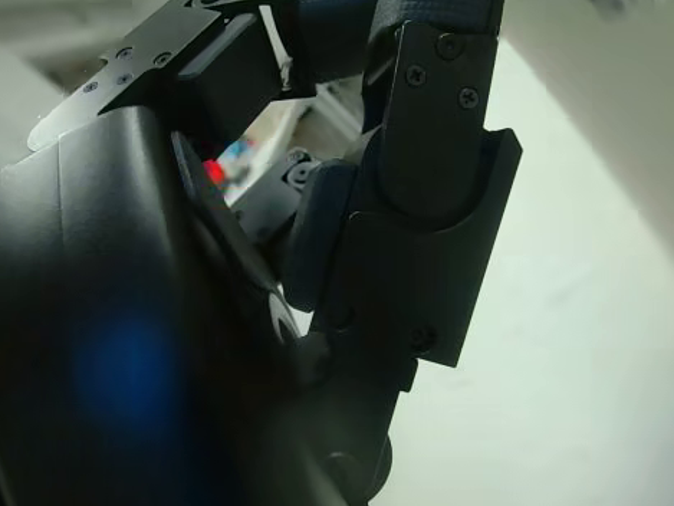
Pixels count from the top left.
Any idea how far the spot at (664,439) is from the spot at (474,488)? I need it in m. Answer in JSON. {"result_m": 0.075}
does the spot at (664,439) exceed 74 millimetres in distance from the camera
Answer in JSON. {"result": true}
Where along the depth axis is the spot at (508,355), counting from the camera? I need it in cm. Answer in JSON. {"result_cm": 22.5}
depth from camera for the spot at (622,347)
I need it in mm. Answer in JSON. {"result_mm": 185}
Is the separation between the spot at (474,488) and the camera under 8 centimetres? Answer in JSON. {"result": false}
